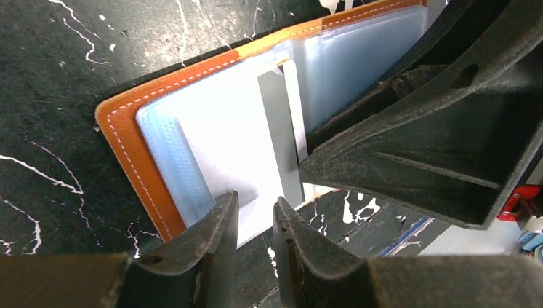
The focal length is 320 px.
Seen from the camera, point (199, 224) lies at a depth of 0.101 meters.
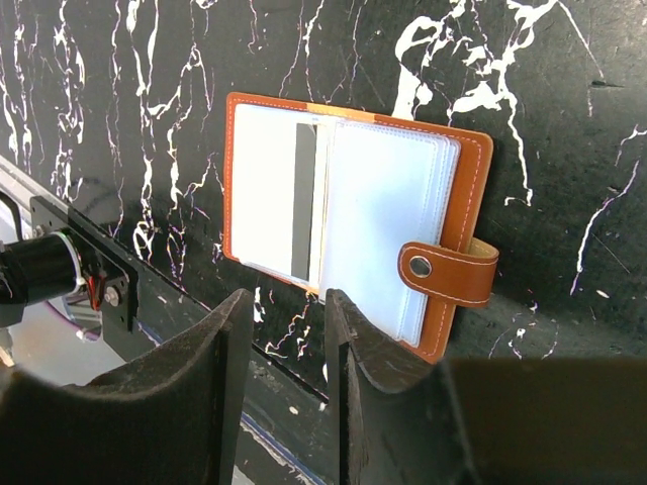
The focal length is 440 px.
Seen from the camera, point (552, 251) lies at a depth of 0.177 meters.
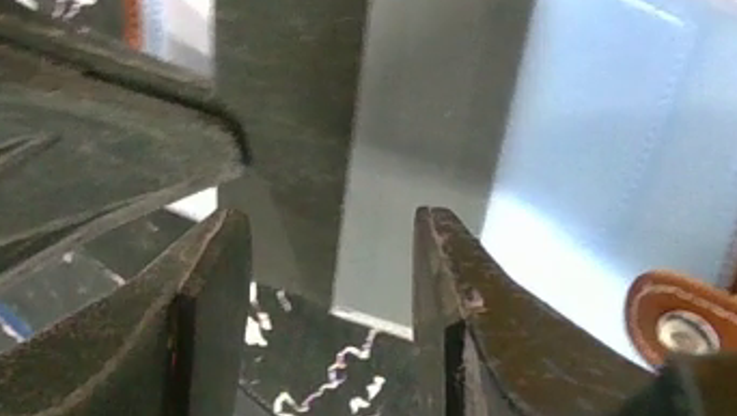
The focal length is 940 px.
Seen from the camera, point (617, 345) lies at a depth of 0.163 meters.
